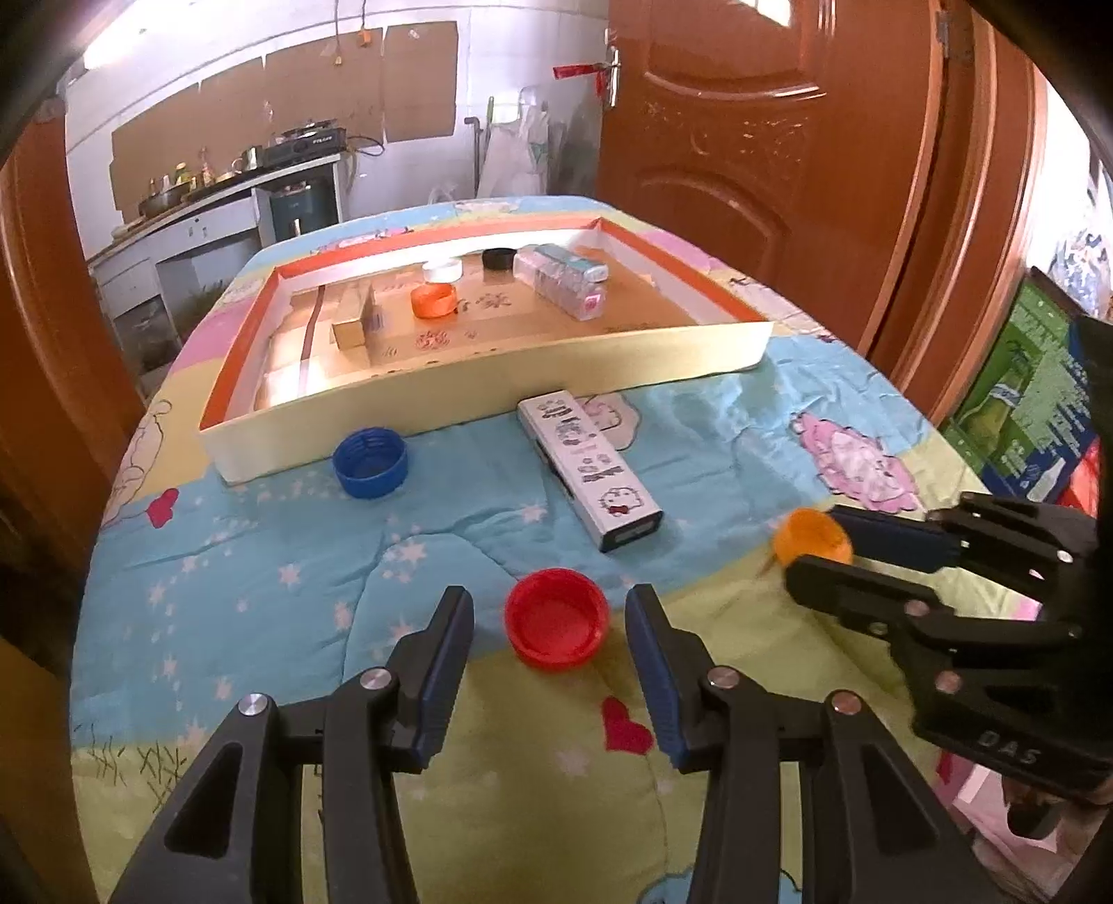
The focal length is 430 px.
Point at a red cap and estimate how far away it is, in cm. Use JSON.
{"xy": [558, 616], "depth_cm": 12.8}
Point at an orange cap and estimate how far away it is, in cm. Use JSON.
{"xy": [809, 532], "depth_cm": 13.6}
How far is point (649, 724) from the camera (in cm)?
10.8
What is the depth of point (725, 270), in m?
0.37
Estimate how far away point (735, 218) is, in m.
0.60
